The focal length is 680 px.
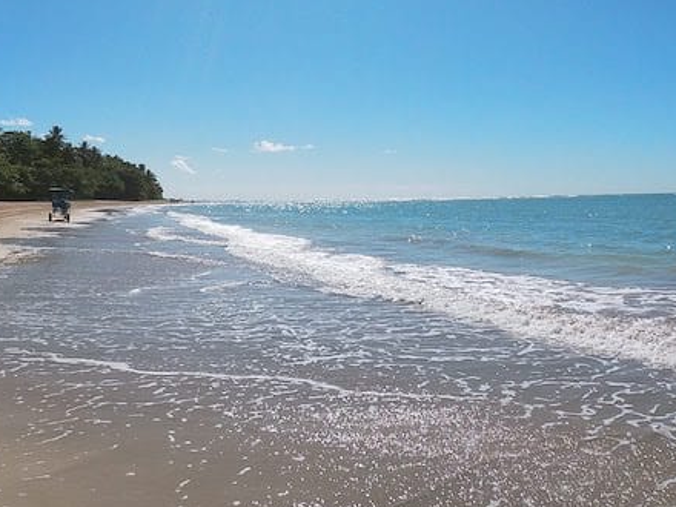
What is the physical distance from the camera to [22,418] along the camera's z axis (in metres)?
5.45

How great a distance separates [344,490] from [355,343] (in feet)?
15.0

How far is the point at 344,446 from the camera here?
17.1 feet

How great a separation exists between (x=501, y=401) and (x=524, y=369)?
1409mm

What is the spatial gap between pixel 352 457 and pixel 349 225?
4830 centimetres

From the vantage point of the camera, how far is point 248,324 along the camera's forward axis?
10000 mm

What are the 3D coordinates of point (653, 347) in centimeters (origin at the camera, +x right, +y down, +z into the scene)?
(383, 111, 908)

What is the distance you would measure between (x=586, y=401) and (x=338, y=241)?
2350 centimetres

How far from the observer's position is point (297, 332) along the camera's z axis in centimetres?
956

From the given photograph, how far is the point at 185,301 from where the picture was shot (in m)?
12.0

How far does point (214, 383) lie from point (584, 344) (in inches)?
195

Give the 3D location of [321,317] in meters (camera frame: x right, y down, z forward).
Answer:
(-0.30, 0.96, 10.90)

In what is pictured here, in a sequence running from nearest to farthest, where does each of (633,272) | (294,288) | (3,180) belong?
(294,288) → (633,272) → (3,180)

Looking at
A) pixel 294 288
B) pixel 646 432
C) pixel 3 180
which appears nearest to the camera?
pixel 646 432

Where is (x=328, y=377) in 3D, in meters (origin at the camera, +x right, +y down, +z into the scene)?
(-0.14, 1.24, 7.24)

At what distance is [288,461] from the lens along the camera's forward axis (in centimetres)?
487

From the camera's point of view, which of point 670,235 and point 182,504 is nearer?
point 182,504

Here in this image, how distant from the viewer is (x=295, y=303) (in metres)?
12.2

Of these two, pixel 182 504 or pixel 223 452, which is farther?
pixel 223 452

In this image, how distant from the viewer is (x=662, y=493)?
466 centimetres

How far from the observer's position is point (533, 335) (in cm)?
976

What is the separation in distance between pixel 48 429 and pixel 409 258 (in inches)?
671

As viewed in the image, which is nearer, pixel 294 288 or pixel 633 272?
pixel 294 288
